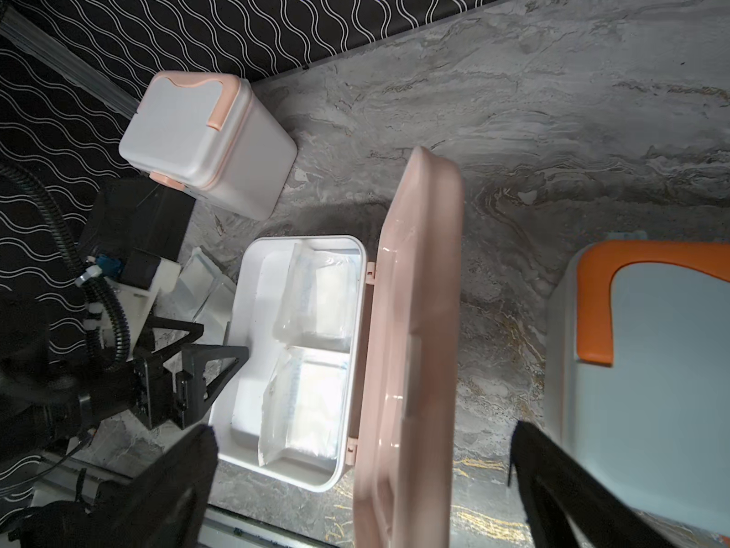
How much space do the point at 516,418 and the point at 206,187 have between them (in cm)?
47.6

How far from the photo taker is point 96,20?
57.7 cm

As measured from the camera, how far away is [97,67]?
0.67 meters

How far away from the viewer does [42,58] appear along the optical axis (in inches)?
24.07

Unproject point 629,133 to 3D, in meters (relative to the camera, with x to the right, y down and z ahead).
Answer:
(0.321, -0.159, 0.366)

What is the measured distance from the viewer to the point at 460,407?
1.167 feet

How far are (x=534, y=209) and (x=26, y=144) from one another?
0.92m

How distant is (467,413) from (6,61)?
976 millimetres

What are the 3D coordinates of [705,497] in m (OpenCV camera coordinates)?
(0.180, 0.110, 0.163)

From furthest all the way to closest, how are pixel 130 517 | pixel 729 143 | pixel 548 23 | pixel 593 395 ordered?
pixel 548 23 > pixel 729 143 > pixel 593 395 > pixel 130 517

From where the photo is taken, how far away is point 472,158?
0.43 m

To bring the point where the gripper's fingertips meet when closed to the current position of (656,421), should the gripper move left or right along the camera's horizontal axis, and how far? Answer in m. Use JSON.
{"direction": "right", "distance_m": 0.168}

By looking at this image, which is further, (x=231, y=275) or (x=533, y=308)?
(x=231, y=275)

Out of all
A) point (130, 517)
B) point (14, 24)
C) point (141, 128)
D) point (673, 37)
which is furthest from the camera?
point (14, 24)

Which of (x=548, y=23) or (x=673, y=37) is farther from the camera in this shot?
(x=548, y=23)

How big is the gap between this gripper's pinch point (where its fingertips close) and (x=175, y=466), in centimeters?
5.2

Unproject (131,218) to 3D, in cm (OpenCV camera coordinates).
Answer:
(-44.5, -10.0, 58.5)

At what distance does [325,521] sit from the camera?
0.38m

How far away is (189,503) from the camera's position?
0.08 metres

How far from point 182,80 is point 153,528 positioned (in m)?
0.57

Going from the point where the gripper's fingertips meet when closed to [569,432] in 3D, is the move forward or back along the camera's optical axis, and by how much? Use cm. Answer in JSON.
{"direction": "forward", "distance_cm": 10.4}

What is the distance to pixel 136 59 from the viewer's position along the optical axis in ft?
2.12

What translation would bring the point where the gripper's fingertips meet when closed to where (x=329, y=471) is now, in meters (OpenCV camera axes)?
(-0.038, 0.143, 0.228)

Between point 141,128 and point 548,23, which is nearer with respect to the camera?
point 548,23

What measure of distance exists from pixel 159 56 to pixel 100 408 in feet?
2.21

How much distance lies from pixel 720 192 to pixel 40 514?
863mm

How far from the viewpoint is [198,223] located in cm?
60.2
